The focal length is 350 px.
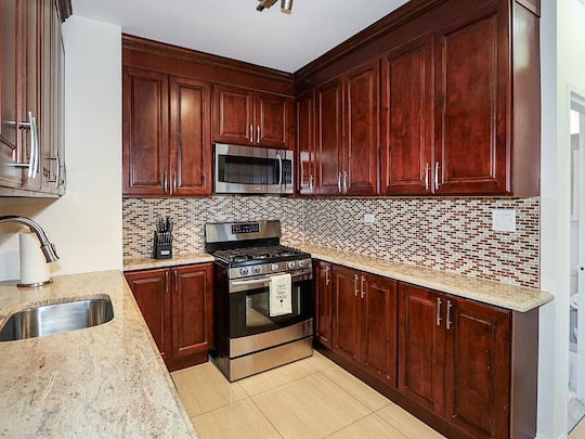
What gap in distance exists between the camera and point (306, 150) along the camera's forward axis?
3399 millimetres

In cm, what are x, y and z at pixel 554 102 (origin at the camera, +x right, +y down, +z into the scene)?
(143, -64, 186)

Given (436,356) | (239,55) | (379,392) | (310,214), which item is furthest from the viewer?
(310,214)

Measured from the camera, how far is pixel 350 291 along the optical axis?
277cm

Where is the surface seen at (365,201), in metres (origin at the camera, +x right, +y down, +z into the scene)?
(0.67, -0.17, 3.17)

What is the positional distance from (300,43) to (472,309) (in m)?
2.33

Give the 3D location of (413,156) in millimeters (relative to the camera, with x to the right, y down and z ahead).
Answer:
(801, -416, 2291)

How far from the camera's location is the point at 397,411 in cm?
235

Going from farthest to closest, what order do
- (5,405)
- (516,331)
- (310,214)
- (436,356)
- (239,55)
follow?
(310,214), (239,55), (436,356), (516,331), (5,405)

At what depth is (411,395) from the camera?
2251mm

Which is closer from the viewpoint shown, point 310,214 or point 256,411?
point 256,411

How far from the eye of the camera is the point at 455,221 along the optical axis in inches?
94.0

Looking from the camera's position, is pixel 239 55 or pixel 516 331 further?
pixel 239 55

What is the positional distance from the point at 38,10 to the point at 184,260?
2010mm

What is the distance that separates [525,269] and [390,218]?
110 centimetres

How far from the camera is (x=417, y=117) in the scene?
7.38 feet

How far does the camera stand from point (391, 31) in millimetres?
2430

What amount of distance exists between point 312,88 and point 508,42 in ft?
5.92

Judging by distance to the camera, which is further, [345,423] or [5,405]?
[345,423]

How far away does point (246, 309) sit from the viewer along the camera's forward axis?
2.83 meters

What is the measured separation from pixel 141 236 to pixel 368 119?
2156mm

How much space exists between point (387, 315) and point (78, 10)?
2897 millimetres

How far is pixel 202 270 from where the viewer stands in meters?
2.97
